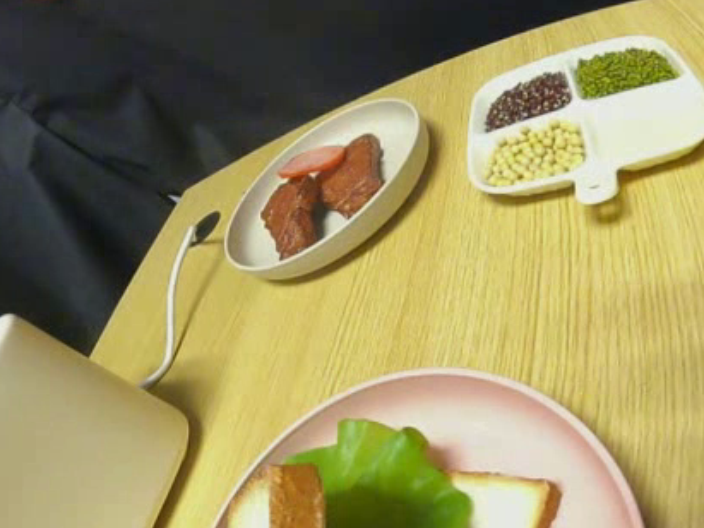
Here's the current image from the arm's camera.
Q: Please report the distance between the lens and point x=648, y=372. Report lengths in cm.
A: Roughly 19.6 cm.
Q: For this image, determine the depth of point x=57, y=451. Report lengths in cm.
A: Roughly 27.1 cm.
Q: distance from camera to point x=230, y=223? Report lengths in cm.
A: Roughly 51.8 cm.
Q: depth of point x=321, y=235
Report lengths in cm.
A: Roughly 43.5 cm.
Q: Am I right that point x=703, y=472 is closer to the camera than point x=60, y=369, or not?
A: Yes.
